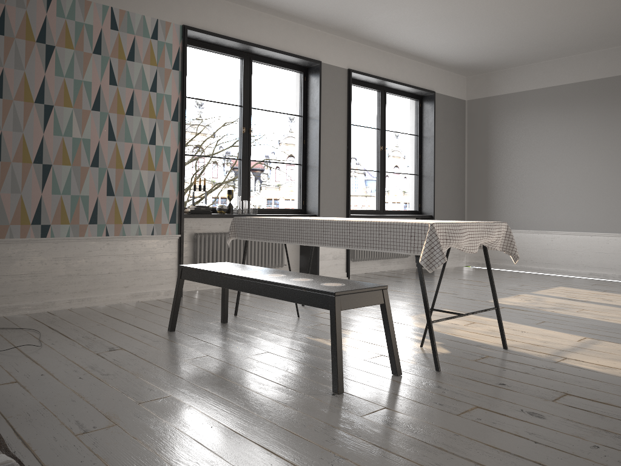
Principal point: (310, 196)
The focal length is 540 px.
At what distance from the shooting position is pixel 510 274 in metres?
7.33

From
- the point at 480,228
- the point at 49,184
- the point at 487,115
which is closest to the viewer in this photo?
the point at 480,228

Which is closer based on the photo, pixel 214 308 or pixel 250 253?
pixel 214 308

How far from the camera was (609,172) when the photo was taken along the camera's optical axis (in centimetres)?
695

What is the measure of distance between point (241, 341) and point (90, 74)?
2.72 m

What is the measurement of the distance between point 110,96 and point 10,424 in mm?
3242

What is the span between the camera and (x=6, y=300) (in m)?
4.17

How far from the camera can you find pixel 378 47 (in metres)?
7.07

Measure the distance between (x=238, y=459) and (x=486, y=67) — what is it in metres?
7.32

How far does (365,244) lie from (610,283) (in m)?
4.82

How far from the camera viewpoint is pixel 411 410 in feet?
7.47

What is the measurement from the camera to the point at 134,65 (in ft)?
16.0

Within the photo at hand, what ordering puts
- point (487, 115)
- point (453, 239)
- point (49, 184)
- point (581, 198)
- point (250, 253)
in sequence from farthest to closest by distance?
point (487, 115)
point (581, 198)
point (250, 253)
point (49, 184)
point (453, 239)

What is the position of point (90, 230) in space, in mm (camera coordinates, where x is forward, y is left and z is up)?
(4608, 1888, -291)

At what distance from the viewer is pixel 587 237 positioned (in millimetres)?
7117

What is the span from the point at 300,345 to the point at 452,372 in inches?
38.0

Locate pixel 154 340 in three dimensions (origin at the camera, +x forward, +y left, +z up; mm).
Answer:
(3439, 997, -921)

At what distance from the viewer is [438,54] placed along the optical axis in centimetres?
737

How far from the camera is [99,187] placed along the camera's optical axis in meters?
4.66

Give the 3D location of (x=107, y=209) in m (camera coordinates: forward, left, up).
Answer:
(4.70, 1.78, -0.11)

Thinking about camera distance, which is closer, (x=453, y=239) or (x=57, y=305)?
(x=453, y=239)

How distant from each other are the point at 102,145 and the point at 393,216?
4.00 m

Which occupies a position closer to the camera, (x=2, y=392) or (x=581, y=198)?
(x=2, y=392)
